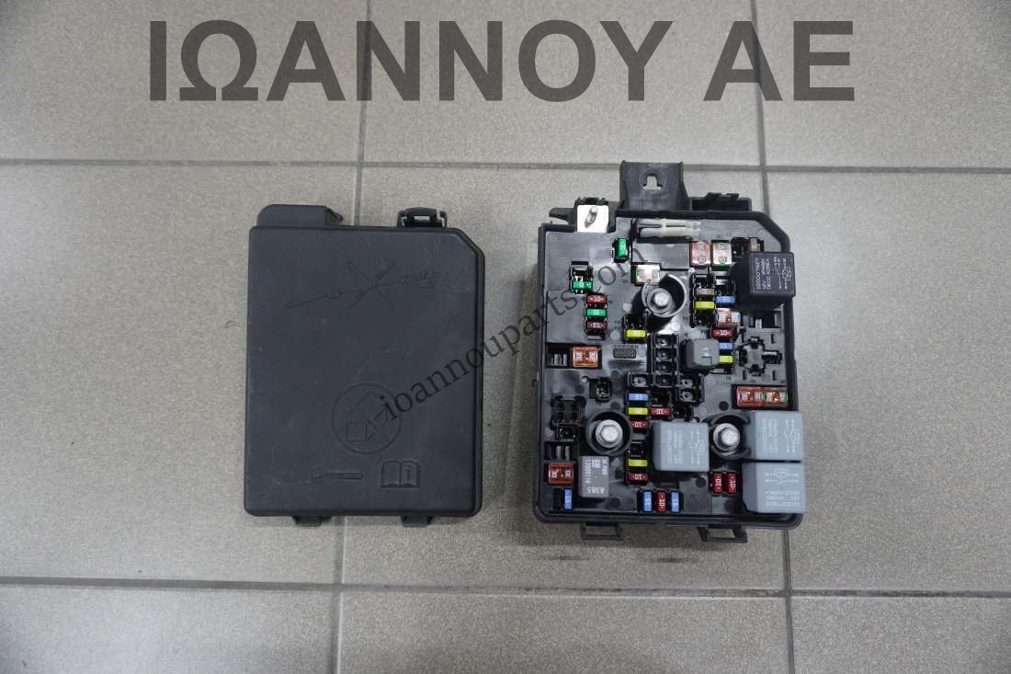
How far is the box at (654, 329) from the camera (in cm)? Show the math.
Edge pixels: (668, 162), (668, 523)
True size ≈ 23.2 cm
Size in the image = 523 - 162 = 361 px
Focal length ≈ 670 px
Distance = focal length · true size / size in the image = 670 · 23.2 / 361 = 43.1 cm
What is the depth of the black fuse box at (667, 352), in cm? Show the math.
Edge pixels: (667, 163), (667, 523)
True size ≈ 23.1 cm
Size in the image = 523 - 163 = 360 px
Distance = focal length · true size / size in the image = 670 · 23.1 / 360 = 43.0 cm
